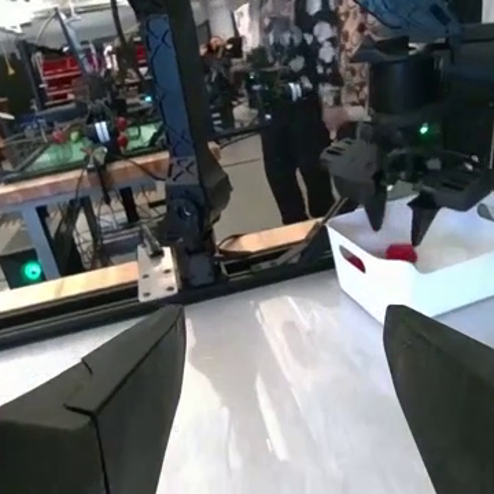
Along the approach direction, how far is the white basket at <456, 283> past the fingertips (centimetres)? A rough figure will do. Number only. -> 31
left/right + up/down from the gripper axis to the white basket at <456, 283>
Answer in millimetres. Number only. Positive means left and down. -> [-194, 125]
